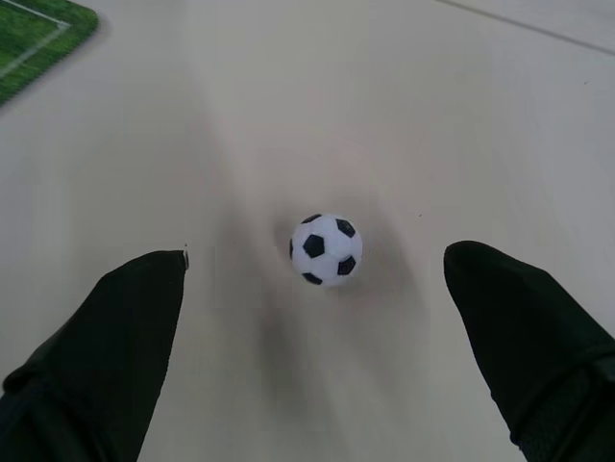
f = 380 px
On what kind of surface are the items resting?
A plain, pale, smooth surface
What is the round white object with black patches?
It is a miniature soccer ball.
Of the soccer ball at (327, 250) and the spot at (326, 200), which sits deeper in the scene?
the spot at (326, 200)
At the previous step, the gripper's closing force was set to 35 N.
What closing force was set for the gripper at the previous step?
35 N
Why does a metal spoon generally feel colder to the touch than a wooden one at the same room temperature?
Metal conducts heat away from the skin more quickly than wood does.
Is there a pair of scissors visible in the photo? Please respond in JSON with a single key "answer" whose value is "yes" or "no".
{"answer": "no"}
